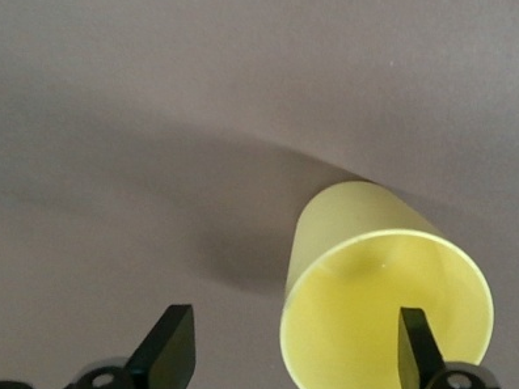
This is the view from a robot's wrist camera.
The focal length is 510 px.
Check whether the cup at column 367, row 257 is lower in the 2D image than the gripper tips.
no

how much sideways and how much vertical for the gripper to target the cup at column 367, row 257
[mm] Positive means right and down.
31, -5

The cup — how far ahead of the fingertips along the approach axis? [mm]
89

